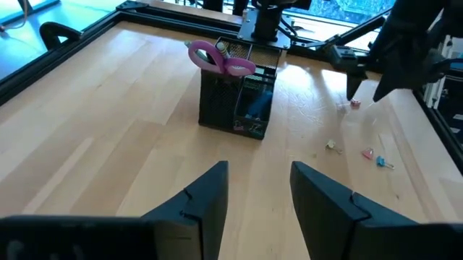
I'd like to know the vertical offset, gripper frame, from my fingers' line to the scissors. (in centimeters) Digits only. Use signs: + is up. 3.4
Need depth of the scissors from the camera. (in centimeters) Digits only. 26.3
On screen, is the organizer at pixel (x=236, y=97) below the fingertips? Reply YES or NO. NO
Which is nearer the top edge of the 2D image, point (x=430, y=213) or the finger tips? the finger tips
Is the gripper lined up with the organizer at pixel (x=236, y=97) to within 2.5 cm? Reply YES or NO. YES
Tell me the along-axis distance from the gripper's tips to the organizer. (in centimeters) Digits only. 22.3
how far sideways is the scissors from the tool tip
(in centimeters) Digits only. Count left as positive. 0.7
